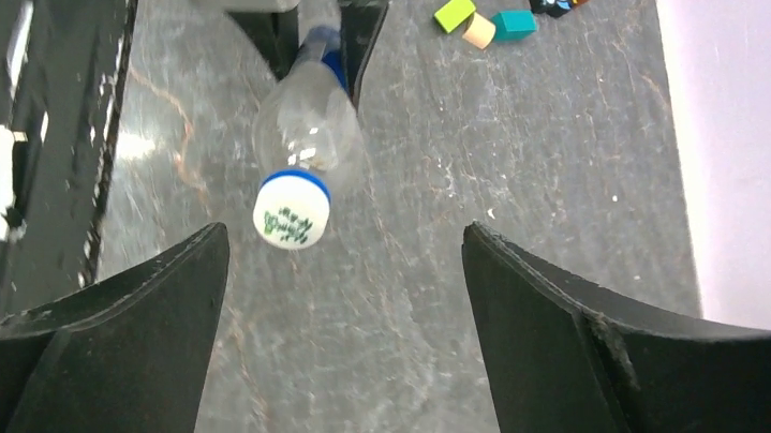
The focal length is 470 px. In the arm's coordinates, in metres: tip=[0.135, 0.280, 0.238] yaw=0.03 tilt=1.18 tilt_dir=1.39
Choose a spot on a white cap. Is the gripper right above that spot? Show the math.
White cap: pixel (291, 212)
Where the gripper would land: (299, 242)
Gap right in the picture ≈ -0.006 m
Gap up in the picture ≈ 0.011 m
Picture right, in the arm's axes = (cos(yaw), sin(yaw)) = (cos(0.03), sin(0.03)) = (1.000, 0.030)
Picture up, in the arm's axes = (-sin(yaw), cos(yaw)) = (-0.030, 1.000)
Move = gap right × picture right + gap up × picture up = -0.006 × (1.000, 0.030) + 0.011 × (-0.030, 1.000) = (-0.006, 0.011) m
Goal = tip + move = (0.135, 0.280) + (-0.006, 0.011) = (0.129, 0.291) m
Distance to move = √((-0.006)² + 0.011²) = 0.013 m
Lined up (within 0.02 m)? 0.013 < 0.02, so yes
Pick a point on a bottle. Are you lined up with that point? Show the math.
Bottle: pixel (307, 137)
Where the gripper would land: (299, 242)
Gap right in the picture ≈ 0.008 m
Gap up in the picture ≈ 0.051 m
Picture right, in the arm's axes = (cos(yaw), sin(yaw)) = (cos(0.03), sin(0.03)) = (1.000, 0.030)
Picture up, in the arm's axes = (-sin(yaw), cos(yaw)) = (-0.030, 1.000)
Move = gap right × picture right + gap up × picture up = 0.008 × (1.000, 0.030) + 0.051 × (-0.030, 1.000) = (0.006, 0.051) m
Goal = tip + move = (0.135, 0.280) + (0.006, 0.051) = (0.141, 0.331) m
Distance to move = √(0.006² + 0.051²) = 0.051 m
Lined up (within 0.02 m)? 0.051 ≥ 0.02, so no
